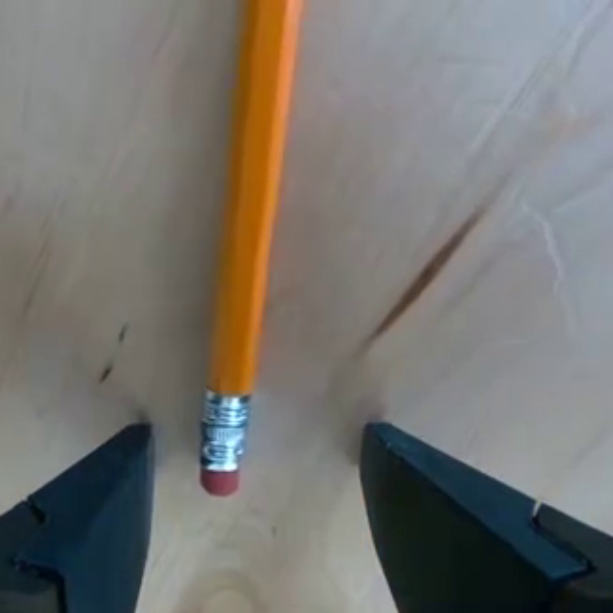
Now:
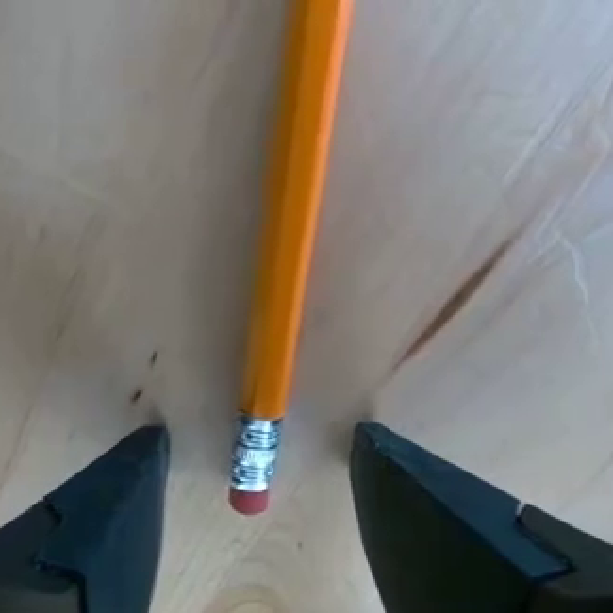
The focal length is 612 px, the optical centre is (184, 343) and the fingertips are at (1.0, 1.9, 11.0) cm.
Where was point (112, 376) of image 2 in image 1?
[80, 353]
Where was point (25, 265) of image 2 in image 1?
out of view
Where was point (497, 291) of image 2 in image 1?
[468, 265]
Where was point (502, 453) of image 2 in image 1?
[481, 433]
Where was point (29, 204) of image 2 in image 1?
out of view
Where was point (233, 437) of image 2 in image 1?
[202, 416]
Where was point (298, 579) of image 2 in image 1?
[274, 566]
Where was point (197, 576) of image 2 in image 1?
[170, 561]
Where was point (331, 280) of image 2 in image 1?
[298, 253]
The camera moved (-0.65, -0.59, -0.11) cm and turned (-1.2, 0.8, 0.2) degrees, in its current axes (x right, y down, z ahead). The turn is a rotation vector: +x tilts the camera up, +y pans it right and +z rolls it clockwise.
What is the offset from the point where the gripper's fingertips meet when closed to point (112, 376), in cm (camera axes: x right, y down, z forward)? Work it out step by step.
Same point in image 1: (80, 353)
Lens distortion: small
With the camera's turn undone = (80, 353) rotated by (1.2, -0.8, -0.2) degrees = (71, 341)
Disparity in x = 71 − 112 = -41 px
Pixels from centre = 71 − 184 = -113 px
Depth = (focal length × move right − pixels from centre × move ahead) / disparity = (612 × (-0.65) − (-113) × (-0.11)) / (-41) = (-397.8 − 12.43) / (-41) = -410.23 / (-41) = 10.0 cm
Right of the camera = (x − centre x) × depth / focal length = (112 − 184) × 10.0 / 612 = -1.2 cm
Down from the camera = (y − centre y) × depth / focal length = (376 − 343) × 10.0 / 612 = 0.5 cm
Offset = (right, down, depth) − fingertips = (-1.2, 0.5, 10.0) − (1.0, 1.9, 11.0) = (-2.2, -1.4, -1.0) cm
If I closed now, would that point be between the fingertips? maybe
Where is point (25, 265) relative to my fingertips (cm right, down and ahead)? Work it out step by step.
Same point in image 1: out of view, so can't triangulate
Depth by eye ≈ 9.5 cm
Right of the camera = (x − centre x) × depth / focal length = (25 − 184) × 9.5 / 612 = -2.5 cm
Down from the camera = (y − centre y) × depth / focal length = (265 − 343) × 9.5 / 612 = -1.2 cm
Offset = (right, down, depth) − fingertips = (-2.5, -1.2, 9.5) − (1.0, 1.9, 11.0) = (-3.5, -3.1, -1.5) cm
If I closed now, would that point be between the fingertips? no
